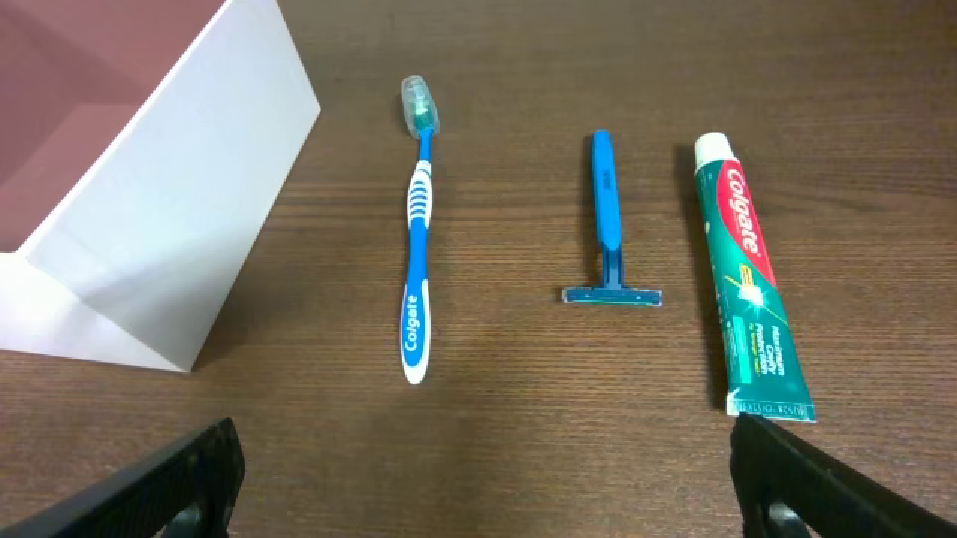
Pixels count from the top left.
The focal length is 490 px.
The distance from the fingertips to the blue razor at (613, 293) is fourteen centimetres.
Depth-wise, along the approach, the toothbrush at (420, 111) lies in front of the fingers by twenty-three centimetres.
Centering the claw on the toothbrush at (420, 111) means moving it three centimetres to the left and four centimetres up.
